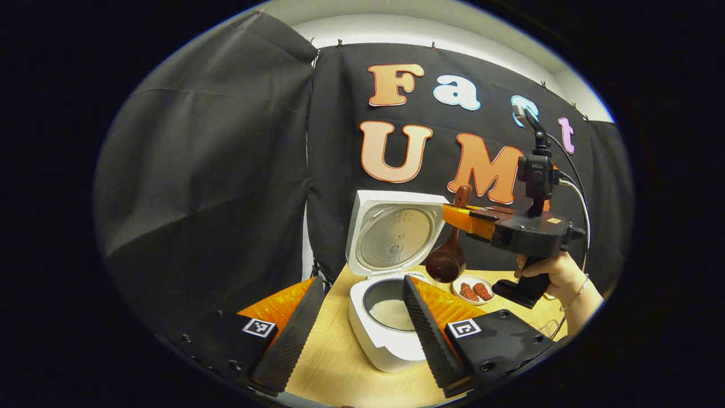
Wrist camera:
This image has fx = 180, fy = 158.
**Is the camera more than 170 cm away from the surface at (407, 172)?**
No

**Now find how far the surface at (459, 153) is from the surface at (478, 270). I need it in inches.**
Measured in 3D, the distance from the surface at (478, 270) to the surface at (459, 153) is 27.5 in.

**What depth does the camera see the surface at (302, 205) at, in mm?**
The estimated depth of the surface at (302, 205) from the camera is 907 mm.

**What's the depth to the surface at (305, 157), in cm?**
From the lens, the surface at (305, 157) is about 85.6 cm away.

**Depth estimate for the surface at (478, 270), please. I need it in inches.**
Looking through the camera, the surface at (478, 270) is about 31.0 in away.

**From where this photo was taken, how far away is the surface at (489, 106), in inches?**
In this image, the depth of the surface at (489, 106) is roughly 22.5 in.

